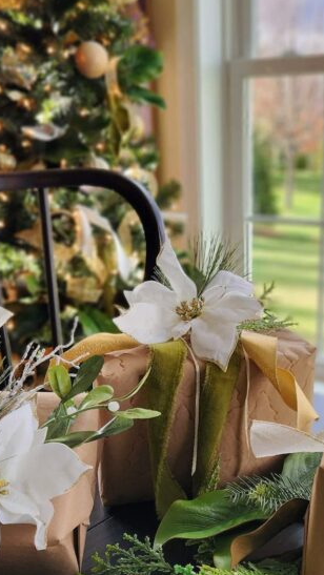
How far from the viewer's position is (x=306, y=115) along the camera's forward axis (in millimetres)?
2314

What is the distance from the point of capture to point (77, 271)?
77.0 inches

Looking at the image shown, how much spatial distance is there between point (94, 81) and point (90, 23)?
14cm

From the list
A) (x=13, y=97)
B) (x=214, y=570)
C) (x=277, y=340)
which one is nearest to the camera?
(x=214, y=570)

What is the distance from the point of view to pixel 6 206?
193cm

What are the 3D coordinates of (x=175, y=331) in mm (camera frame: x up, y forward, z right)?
(-43, 676, 13)

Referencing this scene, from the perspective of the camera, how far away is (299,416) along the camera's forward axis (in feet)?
2.12

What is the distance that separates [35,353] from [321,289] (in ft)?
6.04

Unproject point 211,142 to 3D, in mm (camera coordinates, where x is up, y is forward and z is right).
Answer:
(473, 2378, 168)

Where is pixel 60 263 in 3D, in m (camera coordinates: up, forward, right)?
(0.06, 1.95, -0.27)

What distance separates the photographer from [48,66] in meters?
1.92

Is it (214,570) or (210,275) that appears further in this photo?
(210,275)

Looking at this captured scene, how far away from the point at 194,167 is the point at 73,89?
53cm

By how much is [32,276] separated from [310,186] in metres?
1.03

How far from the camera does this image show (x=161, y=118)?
2.42 m

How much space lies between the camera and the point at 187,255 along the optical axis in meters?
1.80

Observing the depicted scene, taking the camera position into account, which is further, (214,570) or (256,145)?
(256,145)

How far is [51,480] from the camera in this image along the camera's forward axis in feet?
1.75

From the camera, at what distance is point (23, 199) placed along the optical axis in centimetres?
194

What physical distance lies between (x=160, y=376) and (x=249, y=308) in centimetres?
11

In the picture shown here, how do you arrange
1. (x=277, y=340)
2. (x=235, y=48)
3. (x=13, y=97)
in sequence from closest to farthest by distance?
(x=277, y=340), (x=13, y=97), (x=235, y=48)

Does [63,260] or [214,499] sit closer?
[214,499]

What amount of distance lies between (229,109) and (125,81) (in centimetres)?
49
